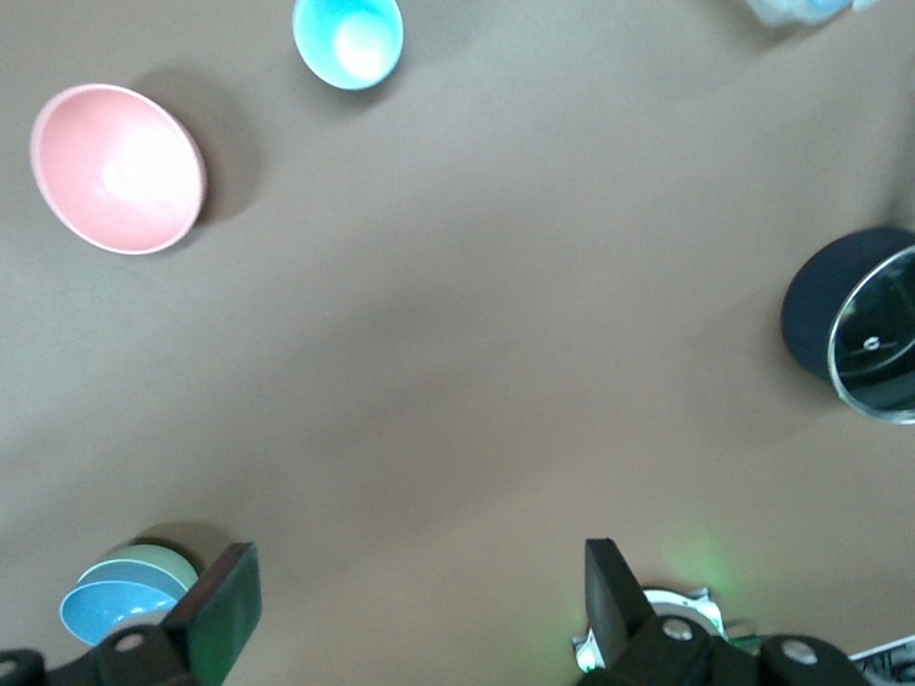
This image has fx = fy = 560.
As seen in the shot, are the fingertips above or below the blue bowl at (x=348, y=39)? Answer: below
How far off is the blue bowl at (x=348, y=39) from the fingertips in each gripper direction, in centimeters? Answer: 8.1 cm left, then 28.0 cm up, then 33.2 cm forward
